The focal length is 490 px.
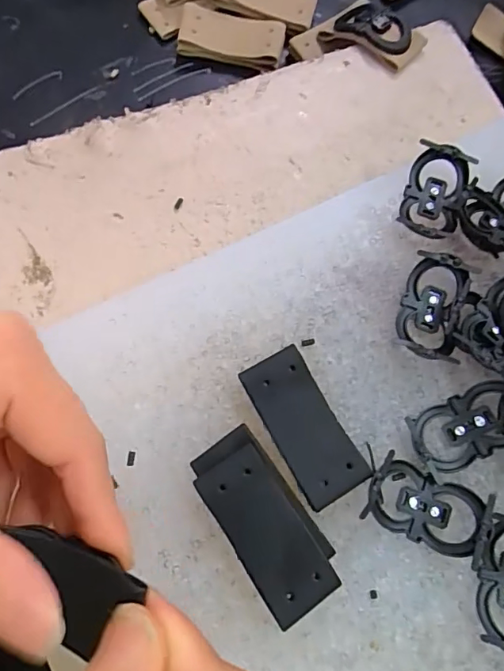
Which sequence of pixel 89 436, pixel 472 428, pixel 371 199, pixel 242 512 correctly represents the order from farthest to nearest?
1. pixel 371 199
2. pixel 472 428
3. pixel 242 512
4. pixel 89 436

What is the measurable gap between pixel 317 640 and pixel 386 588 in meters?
0.03

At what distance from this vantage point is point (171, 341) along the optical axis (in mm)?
212

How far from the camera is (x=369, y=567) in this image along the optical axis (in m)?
0.19

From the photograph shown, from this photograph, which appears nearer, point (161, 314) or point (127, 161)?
point (161, 314)

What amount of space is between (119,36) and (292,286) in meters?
0.21

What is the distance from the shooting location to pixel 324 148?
27.0cm

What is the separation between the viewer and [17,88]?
0.29 meters

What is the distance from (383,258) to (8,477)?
17.7 cm

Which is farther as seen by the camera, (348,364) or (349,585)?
(348,364)

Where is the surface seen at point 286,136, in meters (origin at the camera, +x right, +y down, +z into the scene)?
(0.019, -0.107, 0.266)

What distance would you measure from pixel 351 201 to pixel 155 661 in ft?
0.65

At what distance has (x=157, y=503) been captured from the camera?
0.19 m

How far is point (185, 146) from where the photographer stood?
0.26m

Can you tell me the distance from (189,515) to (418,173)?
0.19 metres

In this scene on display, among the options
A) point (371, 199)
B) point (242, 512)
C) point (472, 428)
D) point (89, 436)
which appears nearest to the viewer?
point (89, 436)

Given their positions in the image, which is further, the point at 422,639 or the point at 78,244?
the point at 78,244

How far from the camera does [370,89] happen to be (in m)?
0.28

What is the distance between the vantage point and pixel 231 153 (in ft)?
0.86

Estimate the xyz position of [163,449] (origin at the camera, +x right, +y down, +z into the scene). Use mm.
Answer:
(-36, 46, 199)

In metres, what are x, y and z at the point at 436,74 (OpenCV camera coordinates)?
(0.106, -0.151, 0.286)

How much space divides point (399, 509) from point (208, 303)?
116 mm

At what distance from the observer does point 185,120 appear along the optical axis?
0.27m
